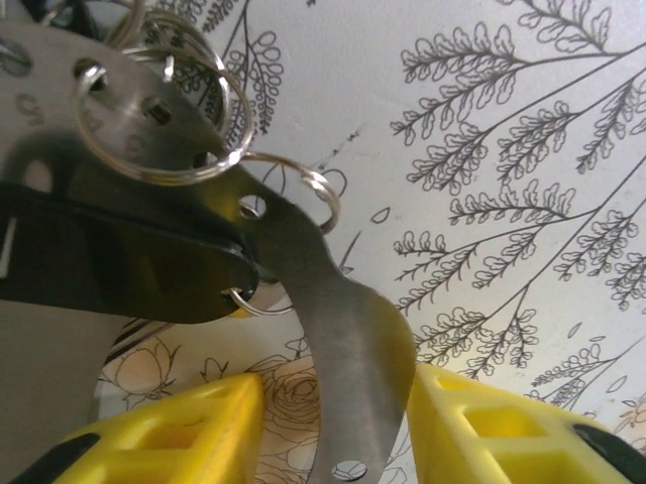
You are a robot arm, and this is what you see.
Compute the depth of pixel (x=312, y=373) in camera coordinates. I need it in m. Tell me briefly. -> The estimated depth of pixel (x=312, y=373) from the camera is 0.093 m.
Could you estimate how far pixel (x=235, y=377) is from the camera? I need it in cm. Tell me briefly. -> Along the camera's viewing axis, pixel (x=235, y=377) is 8.4 cm out.
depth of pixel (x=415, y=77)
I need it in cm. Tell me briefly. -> The distance between the lens and pixel (x=415, y=77) is 6.7 cm.
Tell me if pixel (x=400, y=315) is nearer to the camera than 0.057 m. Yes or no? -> No
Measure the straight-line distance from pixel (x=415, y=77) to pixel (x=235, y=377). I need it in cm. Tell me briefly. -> Measured point to point, pixel (x=415, y=77) and pixel (x=235, y=377) are 6.9 cm apart.
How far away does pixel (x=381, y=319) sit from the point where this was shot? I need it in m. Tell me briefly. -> Pixel (x=381, y=319) has a depth from the camera of 0.080 m.
